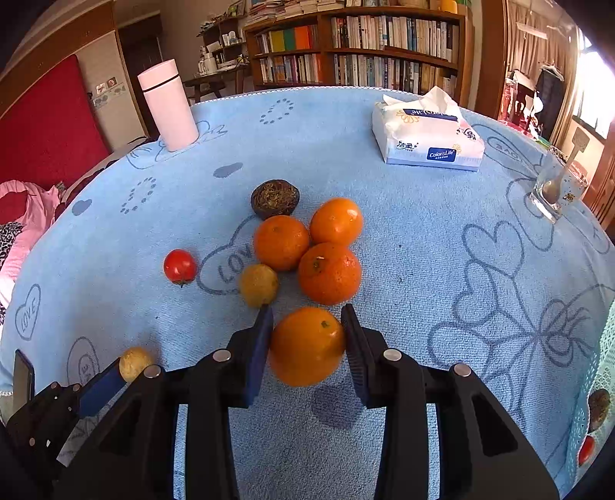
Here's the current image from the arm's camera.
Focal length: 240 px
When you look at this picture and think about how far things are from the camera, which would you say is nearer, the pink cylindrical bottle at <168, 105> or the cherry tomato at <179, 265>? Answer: The pink cylindrical bottle at <168, 105> and the cherry tomato at <179, 265> differ in depth, and the closer of them is the cherry tomato.
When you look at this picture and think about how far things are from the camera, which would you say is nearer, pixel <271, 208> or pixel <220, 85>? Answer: Pixel <271, 208> and pixel <220, 85> differ in depth, and the closer of them is pixel <271, 208>.
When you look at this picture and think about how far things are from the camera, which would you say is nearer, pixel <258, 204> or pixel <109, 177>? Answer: Pixel <258, 204> and pixel <109, 177> differ in depth, and the closer of them is pixel <258, 204>.
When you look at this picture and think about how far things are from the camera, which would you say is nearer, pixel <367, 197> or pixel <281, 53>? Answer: Pixel <367, 197> and pixel <281, 53> differ in depth, and the closer of them is pixel <367, 197>.
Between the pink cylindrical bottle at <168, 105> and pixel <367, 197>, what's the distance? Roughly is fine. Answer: Pixel <367, 197> lies at a distance from the pink cylindrical bottle at <168, 105> of about 33 cm.
